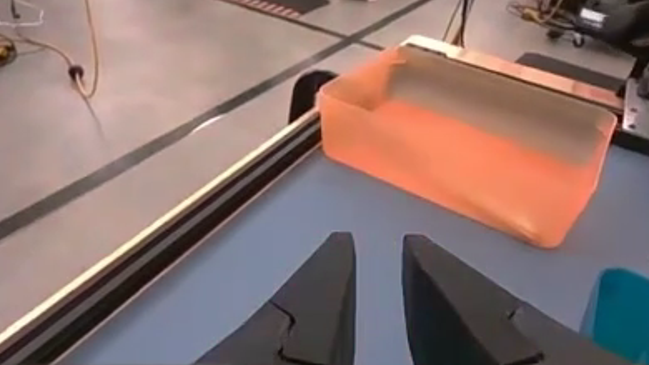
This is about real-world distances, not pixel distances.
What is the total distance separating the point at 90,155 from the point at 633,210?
73.46 inches

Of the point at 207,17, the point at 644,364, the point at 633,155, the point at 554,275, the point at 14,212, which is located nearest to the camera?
the point at 644,364

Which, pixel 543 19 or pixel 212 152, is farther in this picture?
pixel 543 19

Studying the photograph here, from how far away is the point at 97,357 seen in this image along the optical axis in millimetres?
318

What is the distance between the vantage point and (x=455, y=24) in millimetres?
1200

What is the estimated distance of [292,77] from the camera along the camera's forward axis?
105.77 inches

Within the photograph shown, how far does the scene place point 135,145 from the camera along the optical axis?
6.747 ft

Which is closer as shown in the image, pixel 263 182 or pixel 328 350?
pixel 328 350

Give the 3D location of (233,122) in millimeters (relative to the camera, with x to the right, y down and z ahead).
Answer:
(-381, -254, 2271)

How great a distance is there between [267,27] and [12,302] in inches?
87.88

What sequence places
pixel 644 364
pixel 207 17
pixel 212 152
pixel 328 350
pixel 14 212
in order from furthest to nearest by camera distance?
pixel 207 17 → pixel 212 152 → pixel 14 212 → pixel 644 364 → pixel 328 350

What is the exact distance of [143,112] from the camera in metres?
2.26

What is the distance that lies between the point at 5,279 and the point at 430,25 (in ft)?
9.53

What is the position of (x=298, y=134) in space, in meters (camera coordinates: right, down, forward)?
(-0.025, -0.048, 0.530)

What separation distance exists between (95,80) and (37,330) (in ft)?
7.74

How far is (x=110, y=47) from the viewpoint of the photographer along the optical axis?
2754 mm

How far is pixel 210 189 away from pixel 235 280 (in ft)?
0.29

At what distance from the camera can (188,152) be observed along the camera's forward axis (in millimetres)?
2049

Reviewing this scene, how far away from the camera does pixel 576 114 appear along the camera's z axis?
57.3cm

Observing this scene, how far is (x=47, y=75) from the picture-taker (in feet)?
7.98

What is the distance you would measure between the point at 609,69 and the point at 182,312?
3411mm

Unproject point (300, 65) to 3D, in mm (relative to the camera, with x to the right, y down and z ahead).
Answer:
(-126, -612, 2810)
